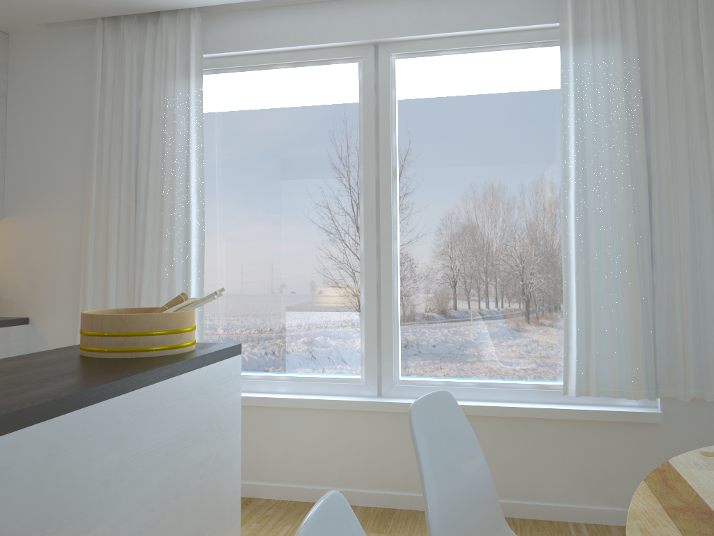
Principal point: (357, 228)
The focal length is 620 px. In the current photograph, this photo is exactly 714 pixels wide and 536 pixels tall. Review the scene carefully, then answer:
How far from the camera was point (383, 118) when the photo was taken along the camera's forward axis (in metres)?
3.37

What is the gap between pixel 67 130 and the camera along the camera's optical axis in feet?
12.2

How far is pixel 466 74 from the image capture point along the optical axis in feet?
10.9

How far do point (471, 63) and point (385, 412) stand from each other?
190cm

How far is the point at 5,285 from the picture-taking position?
148 inches

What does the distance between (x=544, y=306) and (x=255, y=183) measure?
172cm

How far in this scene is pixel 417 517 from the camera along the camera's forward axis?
9.99 ft

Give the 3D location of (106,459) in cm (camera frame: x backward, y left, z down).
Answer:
(-150, 61, 56)

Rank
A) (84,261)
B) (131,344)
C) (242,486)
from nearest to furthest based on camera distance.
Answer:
(131,344), (242,486), (84,261)

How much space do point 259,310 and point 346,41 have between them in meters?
1.57

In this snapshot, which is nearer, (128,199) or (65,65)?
(128,199)

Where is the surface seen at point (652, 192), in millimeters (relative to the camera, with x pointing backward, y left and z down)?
(-2917, -1399, -174)

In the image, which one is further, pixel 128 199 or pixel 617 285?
pixel 128 199

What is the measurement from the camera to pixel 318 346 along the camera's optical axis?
11.2 feet

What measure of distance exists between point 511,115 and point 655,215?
0.87 m

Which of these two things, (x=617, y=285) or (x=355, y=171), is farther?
(x=355, y=171)

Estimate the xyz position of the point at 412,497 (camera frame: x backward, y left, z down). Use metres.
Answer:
(-3.14, -0.28, 1.36)

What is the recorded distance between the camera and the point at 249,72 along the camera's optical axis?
3590mm

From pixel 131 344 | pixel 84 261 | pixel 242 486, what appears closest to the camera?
pixel 131 344

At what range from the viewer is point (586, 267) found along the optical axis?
9.82ft

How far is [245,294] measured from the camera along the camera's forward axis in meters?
3.51

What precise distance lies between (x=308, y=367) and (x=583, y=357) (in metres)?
1.43

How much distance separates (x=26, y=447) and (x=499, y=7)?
9.48 ft
